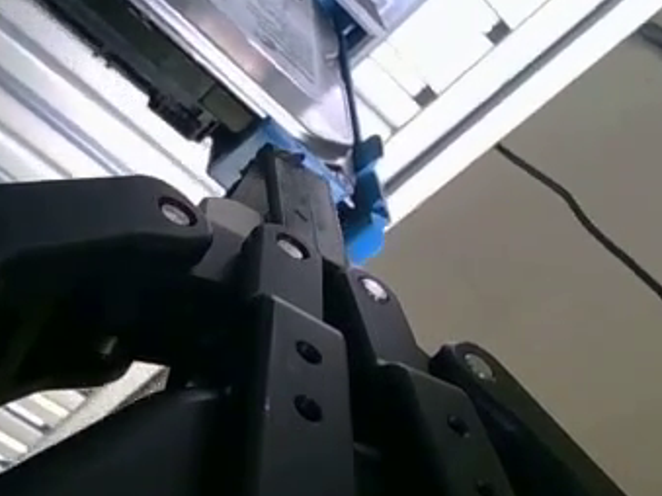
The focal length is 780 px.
[request] Please report the distance between the lens and the spot at (387, 0). (Unit: cm)
[reply] 31.1cm
[request] Say whether the spot at (307, 26) is located less than 10cm from the camera that shot this. (Y/N)
[reply] N
[request] Depth of the spot at (247, 250) from the viewer in cm?
[reply] 11.9cm
[request] Could you estimate how far the spot at (647, 340) is from the camera in cm?
[reply] 155.3cm
[request] So which is further, the spot at (516, 313) or the spot at (274, 370)?
[reply] the spot at (516, 313)
[request] How far does the camera sit from the spot at (588, 495) in cm?
[reply] 10.0cm
